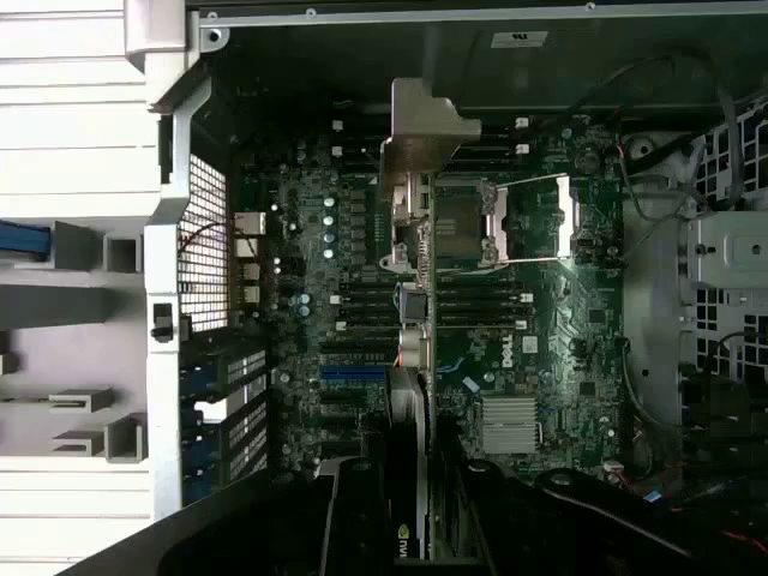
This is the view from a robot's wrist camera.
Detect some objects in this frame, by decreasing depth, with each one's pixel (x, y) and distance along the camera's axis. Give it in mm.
1. green computer motherboard: [546, 324]; 377 mm
2. silver heatsink: [510, 426]; 373 mm
3. grey plastic panel: [718, 311]; 356 mm

